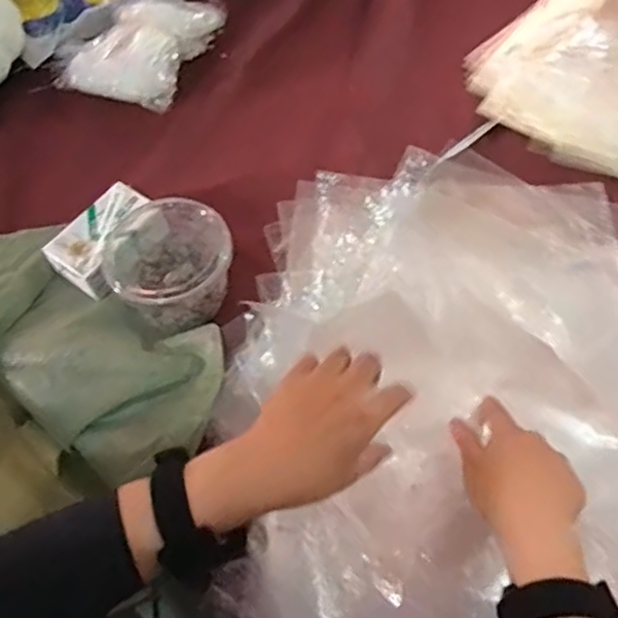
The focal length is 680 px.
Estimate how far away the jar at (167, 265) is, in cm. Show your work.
Edge pixels: (170, 197), (170, 333)
Physical size ≈ 13.1 cm
Size in the image = 333 − 197 = 136 px
Depth = focal length × physical size / size in the image = 680 × 13.1 / 136 = 65.5 cm
